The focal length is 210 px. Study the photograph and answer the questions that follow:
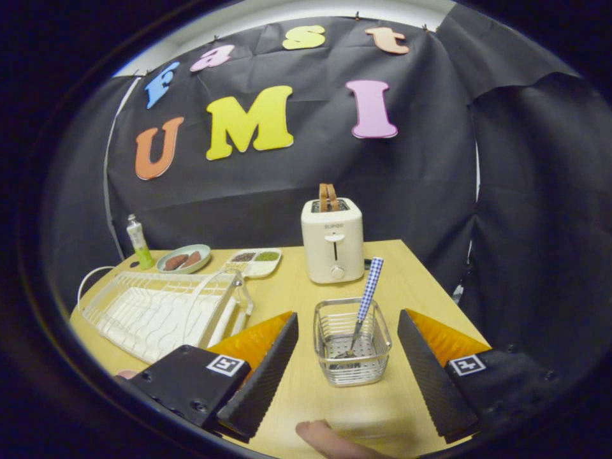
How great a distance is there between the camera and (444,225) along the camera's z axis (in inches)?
26.64

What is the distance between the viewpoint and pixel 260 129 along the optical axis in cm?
66.0

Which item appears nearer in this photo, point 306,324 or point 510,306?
point 306,324

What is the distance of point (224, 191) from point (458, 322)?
0.810 m

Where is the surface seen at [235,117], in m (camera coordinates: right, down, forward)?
(-0.303, -0.488, 0.648)

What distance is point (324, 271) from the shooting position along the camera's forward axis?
400mm

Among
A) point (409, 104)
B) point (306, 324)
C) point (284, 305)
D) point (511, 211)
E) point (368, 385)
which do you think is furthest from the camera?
point (409, 104)

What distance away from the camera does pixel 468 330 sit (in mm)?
197

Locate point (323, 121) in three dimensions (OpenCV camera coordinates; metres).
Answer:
(0.040, -0.441, 0.636)

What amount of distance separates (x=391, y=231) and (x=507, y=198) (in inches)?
18.77

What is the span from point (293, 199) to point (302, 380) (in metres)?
0.617

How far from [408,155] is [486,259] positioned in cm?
57.8

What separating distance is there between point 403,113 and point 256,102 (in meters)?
0.562

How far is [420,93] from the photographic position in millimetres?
545

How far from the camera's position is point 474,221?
2.132 ft

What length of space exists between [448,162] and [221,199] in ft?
2.899

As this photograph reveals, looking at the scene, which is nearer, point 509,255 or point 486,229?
point 509,255

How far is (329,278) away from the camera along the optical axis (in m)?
0.401

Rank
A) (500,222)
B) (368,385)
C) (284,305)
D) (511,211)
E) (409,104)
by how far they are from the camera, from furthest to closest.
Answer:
(409,104)
(500,222)
(511,211)
(284,305)
(368,385)

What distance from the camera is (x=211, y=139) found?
675mm

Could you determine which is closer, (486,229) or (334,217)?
(334,217)

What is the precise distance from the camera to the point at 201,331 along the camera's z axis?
27.0cm

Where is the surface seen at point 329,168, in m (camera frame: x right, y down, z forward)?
(0.075, -0.239, 0.674)
